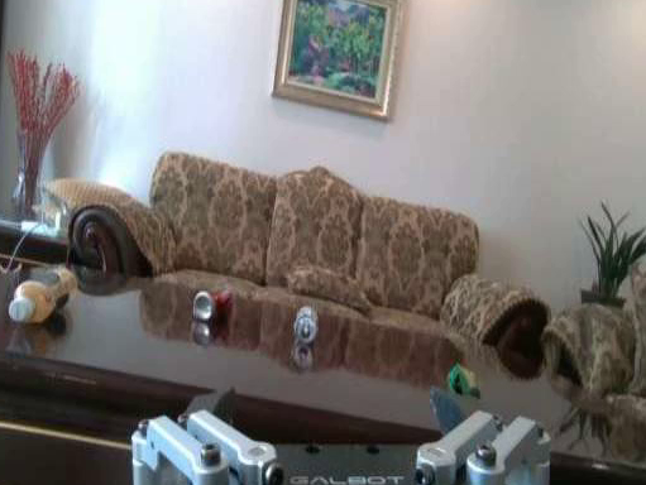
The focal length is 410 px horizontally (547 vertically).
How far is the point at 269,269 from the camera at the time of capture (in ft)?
8.039

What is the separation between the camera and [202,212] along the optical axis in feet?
8.013

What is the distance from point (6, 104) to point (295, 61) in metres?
1.931

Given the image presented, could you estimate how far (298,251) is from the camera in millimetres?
2466

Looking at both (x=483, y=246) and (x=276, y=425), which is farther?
(x=483, y=246)

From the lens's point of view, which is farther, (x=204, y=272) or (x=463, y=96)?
(x=463, y=96)

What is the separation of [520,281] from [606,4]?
1.548 metres

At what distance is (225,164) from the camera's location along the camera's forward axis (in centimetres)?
252.4

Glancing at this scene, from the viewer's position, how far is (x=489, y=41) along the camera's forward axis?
286.7cm

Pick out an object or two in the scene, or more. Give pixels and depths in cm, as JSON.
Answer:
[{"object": "tube", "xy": [41, 296], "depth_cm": 75.4}]

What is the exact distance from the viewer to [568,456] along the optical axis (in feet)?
2.383

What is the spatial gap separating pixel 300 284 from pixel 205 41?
5.032 ft

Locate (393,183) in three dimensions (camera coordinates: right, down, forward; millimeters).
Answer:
(489, -308, 2861)

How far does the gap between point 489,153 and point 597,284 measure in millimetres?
963

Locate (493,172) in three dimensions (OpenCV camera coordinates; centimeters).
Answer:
(119.2, -36.9, 289.4)

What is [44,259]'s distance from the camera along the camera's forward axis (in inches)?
73.38

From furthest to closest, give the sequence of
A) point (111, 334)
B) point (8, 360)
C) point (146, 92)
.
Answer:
point (146, 92) → point (111, 334) → point (8, 360)

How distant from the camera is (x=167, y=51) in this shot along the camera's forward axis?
2736 mm
